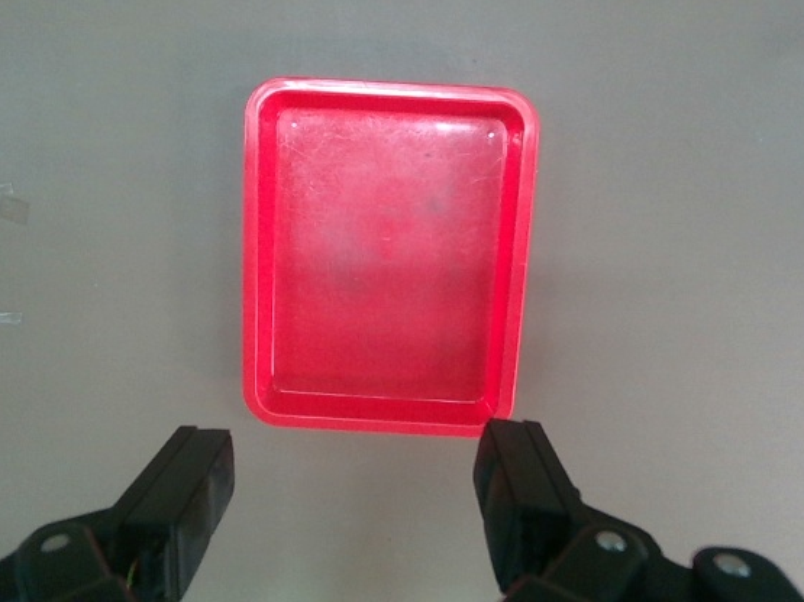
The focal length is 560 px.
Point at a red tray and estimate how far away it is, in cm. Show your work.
Position in the image: (388, 203)
Endpoints: (376, 430), (393, 84)
Span in the image = sqrt((393 - 376)**2 + (430 - 84)**2) = 346 px
Real span ~ 33.0 cm
Distance from the camera = focal length * real span / span in the image = 560 * 33.0 / 346 = 53.4 cm
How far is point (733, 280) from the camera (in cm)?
54.7
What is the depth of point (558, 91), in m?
0.522
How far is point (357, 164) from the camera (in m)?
0.536
